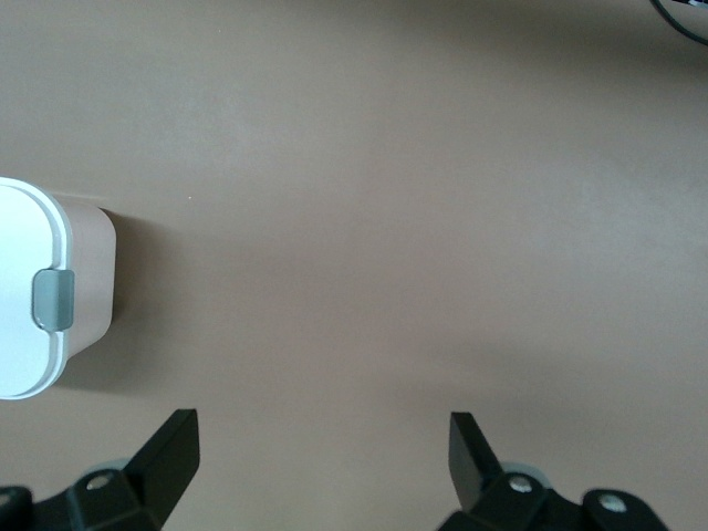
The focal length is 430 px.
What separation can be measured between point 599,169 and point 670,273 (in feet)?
0.58

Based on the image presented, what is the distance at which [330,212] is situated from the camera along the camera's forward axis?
58.4cm

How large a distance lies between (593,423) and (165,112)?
0.74 metres

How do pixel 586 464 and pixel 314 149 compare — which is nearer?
pixel 314 149

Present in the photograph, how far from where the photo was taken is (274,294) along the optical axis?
1.962ft

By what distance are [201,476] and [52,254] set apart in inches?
15.12

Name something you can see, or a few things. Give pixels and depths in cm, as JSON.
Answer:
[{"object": "grey clip", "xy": [53, 301], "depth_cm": 44.5}]

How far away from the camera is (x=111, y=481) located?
4.18 inches

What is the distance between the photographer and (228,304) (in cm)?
60.1

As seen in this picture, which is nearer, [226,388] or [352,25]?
[352,25]

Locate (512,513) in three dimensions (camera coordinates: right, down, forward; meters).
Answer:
(0.035, 0.055, 0.095)

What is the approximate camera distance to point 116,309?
0.60 meters

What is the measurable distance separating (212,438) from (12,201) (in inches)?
15.62

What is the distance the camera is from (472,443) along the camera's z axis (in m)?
0.12

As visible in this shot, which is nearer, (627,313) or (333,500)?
(627,313)

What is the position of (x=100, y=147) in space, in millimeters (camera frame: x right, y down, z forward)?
(-350, -163, 579)

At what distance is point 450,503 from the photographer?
0.63 meters

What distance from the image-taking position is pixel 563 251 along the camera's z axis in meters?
0.58
